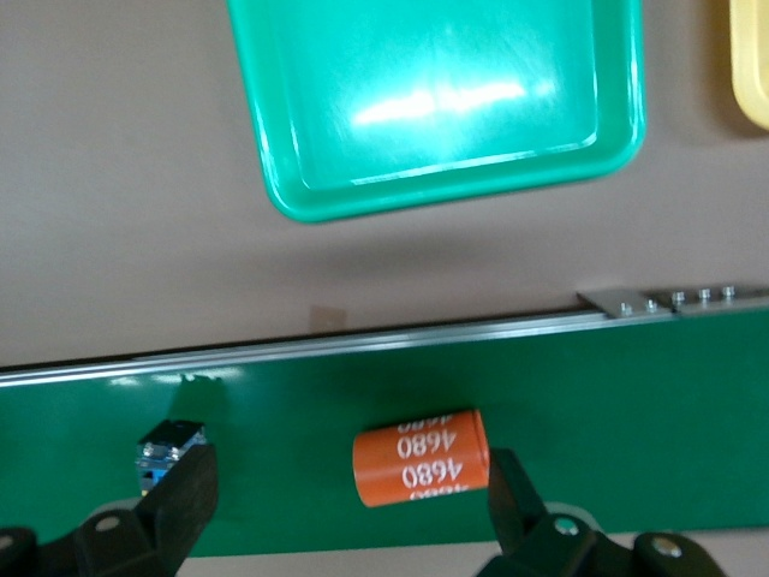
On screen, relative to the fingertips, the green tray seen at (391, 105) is higher.
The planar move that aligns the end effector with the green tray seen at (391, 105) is 1.5 centimeters to the right and 16.9 centimeters up.
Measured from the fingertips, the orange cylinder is 12.3 centimeters away.
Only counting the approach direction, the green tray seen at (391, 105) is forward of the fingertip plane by 18.0 centimeters.
